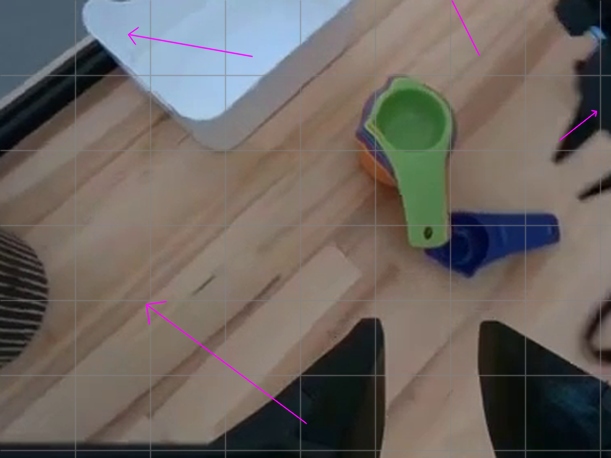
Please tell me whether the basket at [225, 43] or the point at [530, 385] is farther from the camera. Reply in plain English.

In terms of distance to the camera, between the basket at [225, 43] and the point at [530, 385] the larger belongs to the basket at [225, 43].

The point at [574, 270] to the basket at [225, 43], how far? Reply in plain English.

Going straight from the point at [574, 270] to the basket at [225, 43] covers 38.9cm.

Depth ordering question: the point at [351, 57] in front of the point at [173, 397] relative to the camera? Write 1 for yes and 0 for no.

0

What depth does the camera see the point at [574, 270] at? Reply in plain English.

The distance from the camera to the point at [574, 270] is 45.3cm.

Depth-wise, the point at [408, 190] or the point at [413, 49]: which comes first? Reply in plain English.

Measured from the camera, the closer of the point at [408, 190] and the point at [413, 49] is the point at [408, 190].

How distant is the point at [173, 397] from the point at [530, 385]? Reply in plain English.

The straight-line distance between the point at [530, 385] and the point at [173, 397] is 40.9cm.

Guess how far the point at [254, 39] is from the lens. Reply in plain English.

In camera coordinates, the point at [254, 39] has a depth of 51.9cm.

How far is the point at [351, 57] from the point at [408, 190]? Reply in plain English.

From the point at [351, 57] to the point at [408, 190] it is 17.5cm.

